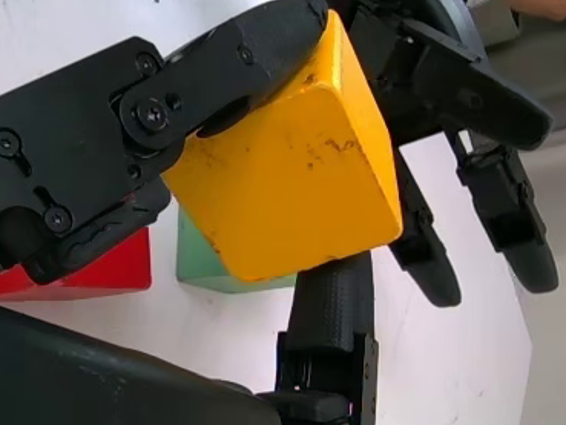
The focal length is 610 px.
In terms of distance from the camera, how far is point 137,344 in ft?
0.87

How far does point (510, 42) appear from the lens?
168.3cm

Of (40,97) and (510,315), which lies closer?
(40,97)

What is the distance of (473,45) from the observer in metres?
0.28

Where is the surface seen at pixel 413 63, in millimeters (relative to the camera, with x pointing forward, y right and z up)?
(261, 54, 62)

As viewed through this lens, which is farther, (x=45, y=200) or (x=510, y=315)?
(x=510, y=315)

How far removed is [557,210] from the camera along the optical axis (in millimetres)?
1538

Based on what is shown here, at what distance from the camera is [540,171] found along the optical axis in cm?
169.4

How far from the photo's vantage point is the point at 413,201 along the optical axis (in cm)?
35.0

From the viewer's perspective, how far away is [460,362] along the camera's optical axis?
0.64m

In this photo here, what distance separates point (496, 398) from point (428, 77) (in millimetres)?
578

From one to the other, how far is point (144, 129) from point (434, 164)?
0.62m

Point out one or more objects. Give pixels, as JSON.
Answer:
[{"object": "yellow block", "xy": [292, 168]}]

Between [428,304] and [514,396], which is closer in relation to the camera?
[428,304]

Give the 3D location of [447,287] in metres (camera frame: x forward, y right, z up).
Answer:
(0.370, 0.098, -0.046)

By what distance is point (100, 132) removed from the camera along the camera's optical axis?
0.274ft

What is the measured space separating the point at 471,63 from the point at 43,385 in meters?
0.23

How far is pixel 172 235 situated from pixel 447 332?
15.91 inches
